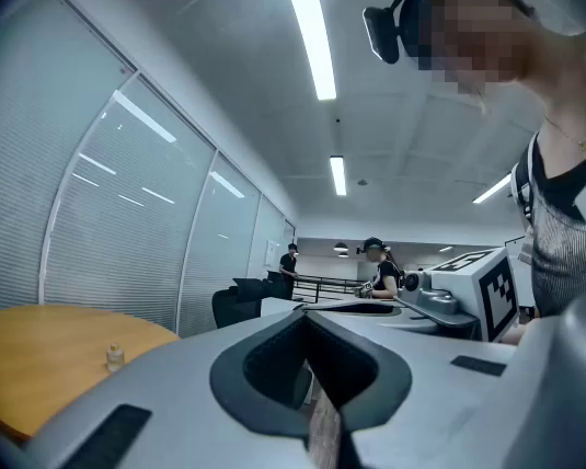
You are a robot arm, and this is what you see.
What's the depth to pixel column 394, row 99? 177 cm
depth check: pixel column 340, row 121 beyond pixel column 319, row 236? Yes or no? No
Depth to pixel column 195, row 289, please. 150 cm
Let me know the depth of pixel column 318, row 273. 526 cm
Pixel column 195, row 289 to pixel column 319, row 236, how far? 330 cm
